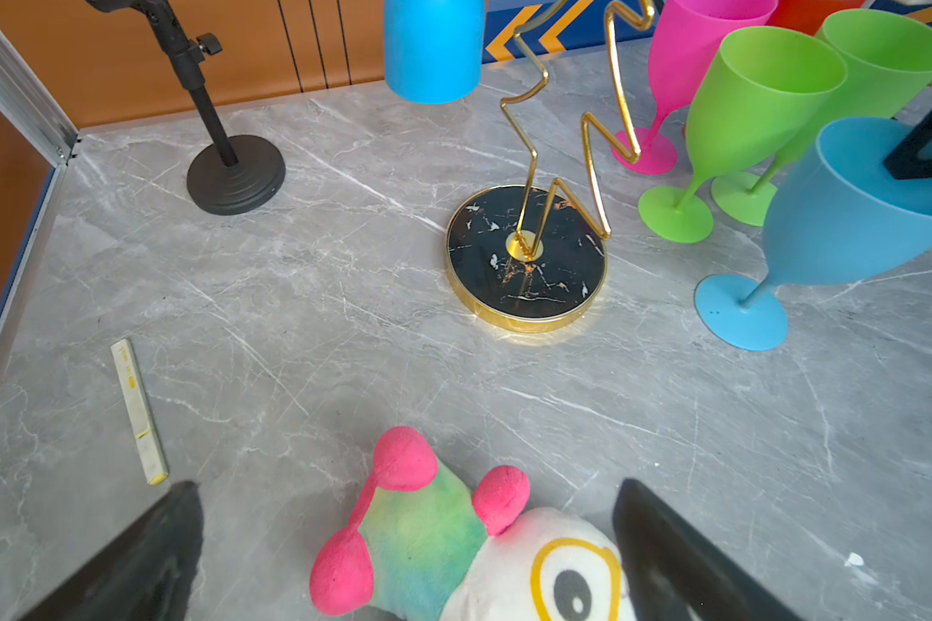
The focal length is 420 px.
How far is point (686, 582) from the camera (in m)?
0.072
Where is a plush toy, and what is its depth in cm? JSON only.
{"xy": [472, 545], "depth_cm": 24.4}
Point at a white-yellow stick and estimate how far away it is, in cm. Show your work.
Location: (138, 411)
Opposite edges: (118, 340), (160, 484)
Apparent size = sqrt((160 - 118)^2 + (484 - 340)^2) = 150 px
Real size ≈ 13.1 cm
Depth = focal length * real size / apparent size = 420 * 13.1 / 150 = 36.7 cm
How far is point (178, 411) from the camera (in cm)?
35.5
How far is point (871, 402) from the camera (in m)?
0.337
